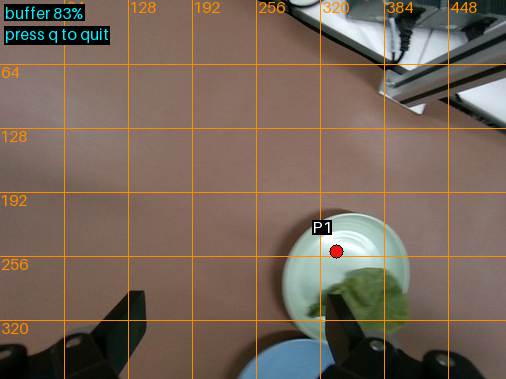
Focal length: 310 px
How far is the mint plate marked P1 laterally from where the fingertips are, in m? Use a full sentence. Relative to the jaws, the side-to-side position of the mint plate marked P1 is 0.132 m right.
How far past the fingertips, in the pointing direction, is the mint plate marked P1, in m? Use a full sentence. The forward distance from the fingertips along the gripper's pointing direction to the mint plate marked P1 is 0.296 m.
